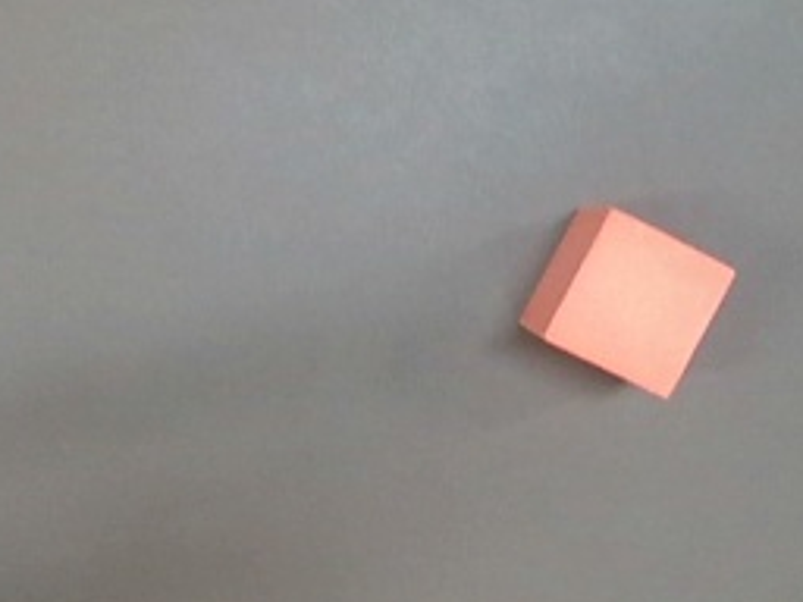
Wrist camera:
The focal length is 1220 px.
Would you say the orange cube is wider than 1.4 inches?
yes
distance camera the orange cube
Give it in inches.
The photo places the orange cube at a depth of 20.0 inches.
